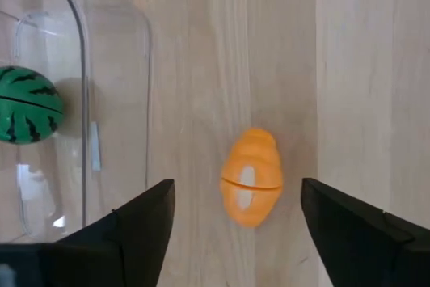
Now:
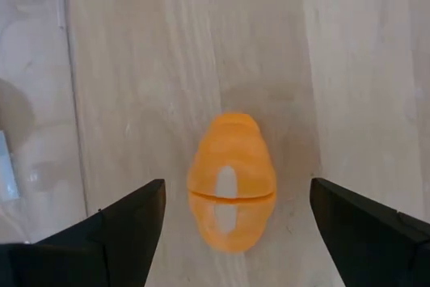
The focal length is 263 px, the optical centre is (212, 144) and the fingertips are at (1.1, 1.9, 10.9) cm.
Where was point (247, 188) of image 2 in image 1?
[261, 181]
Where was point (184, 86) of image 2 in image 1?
[226, 106]
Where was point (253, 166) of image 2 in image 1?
[267, 166]
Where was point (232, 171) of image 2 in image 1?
[252, 168]
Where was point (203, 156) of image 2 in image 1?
[233, 156]
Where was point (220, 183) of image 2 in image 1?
[243, 175]
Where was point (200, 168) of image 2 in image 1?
[231, 163]
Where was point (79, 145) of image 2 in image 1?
[147, 137]
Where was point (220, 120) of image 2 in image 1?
[248, 133]
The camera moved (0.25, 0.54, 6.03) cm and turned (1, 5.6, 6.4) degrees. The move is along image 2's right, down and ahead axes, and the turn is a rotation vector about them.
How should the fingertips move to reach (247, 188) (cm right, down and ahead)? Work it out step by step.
Match in image 1: (261, 181)
Lens distortion: small
Without the rotation = (261, 181) rotated by (-1, -5.6, -6.4) degrees = (239, 181)
Disparity in x = 239 - 247 = -8 px, too small to triangulate
Estimated depth ~ 11.1 cm
Right of the camera = (x - centre x) * depth / focal length = (247 - 212) * 11.1 / 263 = 1.5 cm
Down from the camera = (y - centre y) * depth / focal length = (188 - 144) * 11.1 / 263 = 1.9 cm
From the fingertips = (right, down, depth) - fingertips = (1.5, 1.9, 11.1) - (1.1, 1.9, 10.9) = (0.4, 0.0, 0.2) cm
Between the fingers? yes
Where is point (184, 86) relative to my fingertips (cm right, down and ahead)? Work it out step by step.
Match in image 1: (226, 106)
Lens distortion: small
Without the rotation = (226, 106) rotated by (-1, -5.6, -6.4) degrees = (196, 111)
Disparity in y = 111 - 86 = 25 px
Pixels from centre = 111 - 144 = -33 px
Depth = (focal length * move down - pixels from centre * move ahead) / disparity = (263 * 0.54 - (-33) * 6.03) / 25 = (142.02 - (-198.99)) / 25 = 341.01 / 25 = 13.6 cm
Right of the camera = (x - centre x) * depth / focal length = (184 - 212) * 13.6 / 263 = -1.4 cm
Down from the camera = (y - centre y) * depth / focal length = (86 - 144) * 13.6 / 263 = -3.0 cm
From the fingertips = (right, down, depth) - fingertips = (-1.4, -3.0, 13.6) - (1.1, 1.9, 10.9) = (-2.5, -4.9, 2.7) cm
Between the fingers? no
